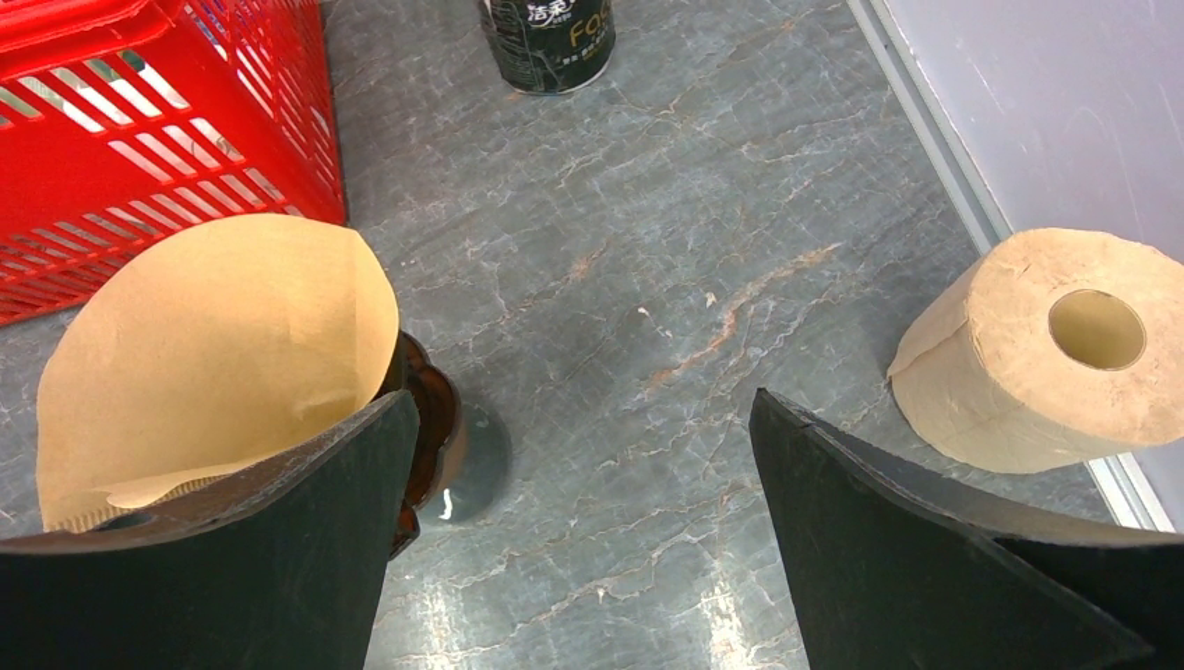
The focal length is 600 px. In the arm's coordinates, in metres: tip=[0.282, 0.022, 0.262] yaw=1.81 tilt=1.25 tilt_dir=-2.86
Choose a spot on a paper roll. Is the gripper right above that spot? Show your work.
Paper roll: pixel (1038, 369)
Going straight down, the gripper lands at: (634, 500)
Offset right in the image ≈ 0.196 m
Offset up in the image ≈ 0.045 m
Image right, in the arm's axes = (cos(yaw), sin(yaw)) = (cos(1.81), sin(1.81)) = (-0.237, 0.972)
Image up, in the arm's axes = (-sin(yaw), cos(yaw)) = (-0.972, -0.237)
Move = offset right · image right + offset up · image up = 0.196 · (-0.237, 0.972) + 0.045 · (-0.972, -0.237) = (-0.090, 0.180) m
Target = tip + move = (0.282, 0.022) + (-0.090, 0.180) = (0.192, 0.202) m
Distance to move = √((-0.090)² + 0.180²) = 0.201 m
Lined up (within 0.02 m)? 0.201 ≥ 0.02, so no
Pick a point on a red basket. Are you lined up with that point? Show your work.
Red basket: pixel (166, 108)
Going straight down, the gripper lands at: (634, 500)
Offset right in the image ≈ -0.222 m
Offset up in the image ≈ 0.181 m
Image right, in the arm's axes = (cos(yaw), sin(yaw)) = (cos(1.81), sin(1.81)) = (-0.237, 0.972)
Image up, in the arm's axes = (-sin(yaw), cos(yaw)) = (-0.972, -0.237)
Move = offset right · image right + offset up · image up = -0.222 · (-0.237, 0.972) + 0.181 · (-0.972, -0.237) = (-0.123, -0.259) m
Target = tip + move = (0.282, 0.022) + (-0.123, -0.259) = (0.159, -0.237) m
Distance to move = √((-0.123)² + (-0.259)²) = 0.287 m
Lined up (within 0.02 m)? 0.287 ≥ 0.02, so no
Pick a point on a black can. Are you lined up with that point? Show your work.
Black can: pixel (553, 35)
Going straight down, the gripper lands at: (634, 500)
Offset right in the image ≈ -0.042 m
Offset up in the image ≈ 0.317 m
Image right, in the arm's axes = (cos(yaw), sin(yaw)) = (cos(1.81), sin(1.81)) = (-0.237, 0.972)
Image up, in the arm's axes = (-sin(yaw), cos(yaw)) = (-0.972, -0.237)
Move = offset right · image right + offset up · image up = -0.042 · (-0.237, 0.972) + 0.317 · (-0.972, -0.237) = (-0.298, -0.116) m
Target = tip + move = (0.282, 0.022) + (-0.298, -0.116) = (-0.016, -0.094) m
Distance to move = √((-0.298)² + (-0.116)²) = 0.320 m
Lined up (within 0.02 m)? 0.320 ≥ 0.02, so no
